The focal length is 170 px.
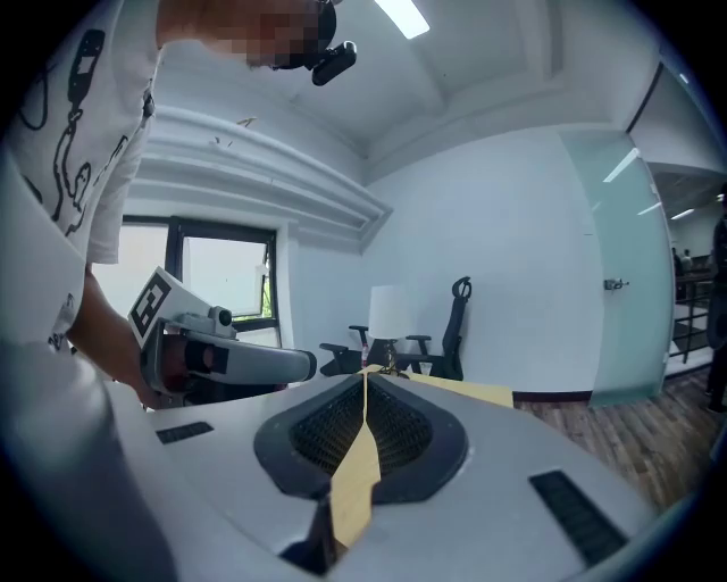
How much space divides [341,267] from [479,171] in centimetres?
173.8

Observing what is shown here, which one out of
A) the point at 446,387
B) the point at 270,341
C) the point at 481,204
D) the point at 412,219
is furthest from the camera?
the point at 412,219

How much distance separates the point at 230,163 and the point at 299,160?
0.49 m

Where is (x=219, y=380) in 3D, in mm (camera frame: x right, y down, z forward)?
(-106, 66, 96)

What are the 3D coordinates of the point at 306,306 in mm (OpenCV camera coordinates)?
(-554, 152, 1585)

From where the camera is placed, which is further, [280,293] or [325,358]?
[325,358]

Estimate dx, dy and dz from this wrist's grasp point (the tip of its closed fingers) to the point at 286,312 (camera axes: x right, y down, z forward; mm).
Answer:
(-682, 139, 1341)

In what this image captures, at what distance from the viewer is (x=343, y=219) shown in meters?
1.97

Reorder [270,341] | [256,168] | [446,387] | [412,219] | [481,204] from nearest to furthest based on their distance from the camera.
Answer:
[446,387] → [256,168] → [481,204] → [270,341] → [412,219]

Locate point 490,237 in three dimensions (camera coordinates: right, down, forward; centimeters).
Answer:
(107.3, -45.6, 124.6)

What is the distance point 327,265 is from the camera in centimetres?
179.8

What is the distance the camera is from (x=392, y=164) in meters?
1.87

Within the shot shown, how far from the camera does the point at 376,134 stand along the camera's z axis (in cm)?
198.5

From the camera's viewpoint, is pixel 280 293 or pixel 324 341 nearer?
pixel 280 293

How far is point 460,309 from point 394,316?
28.80 inches

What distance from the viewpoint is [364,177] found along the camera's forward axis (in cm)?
220.6

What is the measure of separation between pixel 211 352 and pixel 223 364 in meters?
0.01

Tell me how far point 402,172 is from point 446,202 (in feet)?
2.36

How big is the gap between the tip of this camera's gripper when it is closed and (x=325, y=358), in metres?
1.77

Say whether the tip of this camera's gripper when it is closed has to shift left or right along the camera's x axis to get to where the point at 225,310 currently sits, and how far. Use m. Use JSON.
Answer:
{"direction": "left", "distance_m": 0.147}

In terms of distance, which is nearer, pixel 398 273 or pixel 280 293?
pixel 280 293

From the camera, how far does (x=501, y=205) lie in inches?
45.52

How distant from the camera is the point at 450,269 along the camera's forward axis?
4.876 ft

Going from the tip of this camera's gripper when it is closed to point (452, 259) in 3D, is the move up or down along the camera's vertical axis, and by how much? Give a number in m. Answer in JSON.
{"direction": "up", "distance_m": 0.335}

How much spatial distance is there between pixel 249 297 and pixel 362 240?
4.890 feet

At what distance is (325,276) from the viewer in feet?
5.80

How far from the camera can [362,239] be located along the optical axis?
7.120ft
